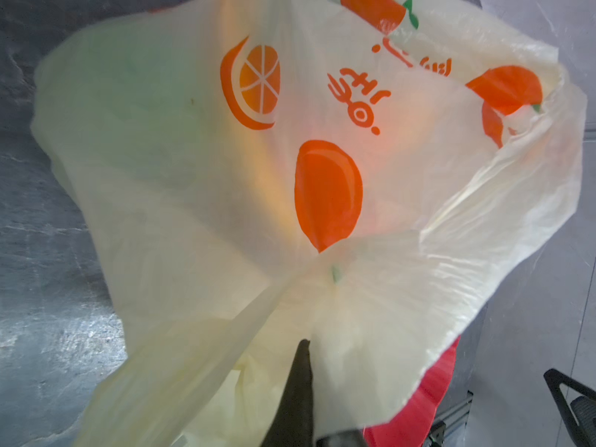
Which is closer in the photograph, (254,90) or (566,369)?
(254,90)

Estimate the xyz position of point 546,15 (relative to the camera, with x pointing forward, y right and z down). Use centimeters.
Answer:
(39.3, 43.4, -33.8)

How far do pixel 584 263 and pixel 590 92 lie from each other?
0.38 m

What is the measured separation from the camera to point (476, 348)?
0.67 metres

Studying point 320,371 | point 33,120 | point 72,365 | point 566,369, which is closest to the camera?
point 320,371

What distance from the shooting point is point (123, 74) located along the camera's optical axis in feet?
0.46

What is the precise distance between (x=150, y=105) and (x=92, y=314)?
0.12 meters

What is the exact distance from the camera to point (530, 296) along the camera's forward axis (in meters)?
0.65

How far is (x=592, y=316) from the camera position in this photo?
56.1 cm

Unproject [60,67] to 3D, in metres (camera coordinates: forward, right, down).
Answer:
(0.132, -0.119, -0.074)

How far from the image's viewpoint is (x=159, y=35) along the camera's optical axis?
14.8 cm

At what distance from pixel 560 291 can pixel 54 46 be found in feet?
3.16

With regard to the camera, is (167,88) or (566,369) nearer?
(167,88)

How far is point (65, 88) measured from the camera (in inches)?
5.15

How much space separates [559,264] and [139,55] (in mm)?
930

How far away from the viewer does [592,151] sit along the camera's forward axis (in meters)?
0.60

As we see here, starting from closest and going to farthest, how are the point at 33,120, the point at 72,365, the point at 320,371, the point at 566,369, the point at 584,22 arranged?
1. the point at 320,371
2. the point at 33,120
3. the point at 72,365
4. the point at 584,22
5. the point at 566,369

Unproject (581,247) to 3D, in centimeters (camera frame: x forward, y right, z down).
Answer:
(59.3, 72.6, 5.7)

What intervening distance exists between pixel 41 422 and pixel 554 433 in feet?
3.12

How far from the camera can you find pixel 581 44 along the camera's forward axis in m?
0.42

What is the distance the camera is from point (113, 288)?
15.6cm

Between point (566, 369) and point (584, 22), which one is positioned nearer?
point (584, 22)

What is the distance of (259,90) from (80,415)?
218 millimetres
